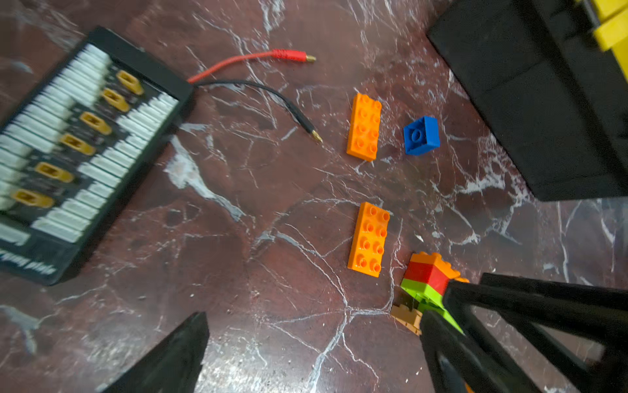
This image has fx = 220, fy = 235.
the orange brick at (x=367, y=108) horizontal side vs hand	right
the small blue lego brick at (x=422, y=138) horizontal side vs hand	right
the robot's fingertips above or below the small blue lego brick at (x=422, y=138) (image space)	below
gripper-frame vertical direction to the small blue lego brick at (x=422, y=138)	up
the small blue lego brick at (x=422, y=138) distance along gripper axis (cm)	18.8
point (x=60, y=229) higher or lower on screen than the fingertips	higher
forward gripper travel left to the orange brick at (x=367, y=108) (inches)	7.5
